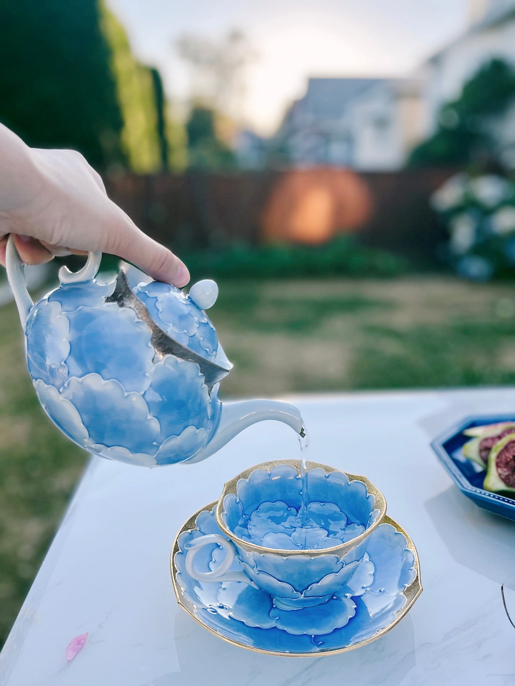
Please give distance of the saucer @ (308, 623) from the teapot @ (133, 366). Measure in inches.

7.1 inches

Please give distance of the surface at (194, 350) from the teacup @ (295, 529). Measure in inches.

5.6 inches

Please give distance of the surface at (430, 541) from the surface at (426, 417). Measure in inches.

8.4 inches

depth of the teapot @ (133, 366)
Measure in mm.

459 millimeters

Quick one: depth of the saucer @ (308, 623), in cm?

46.5 centimeters

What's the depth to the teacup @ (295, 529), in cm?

52.5 centimeters

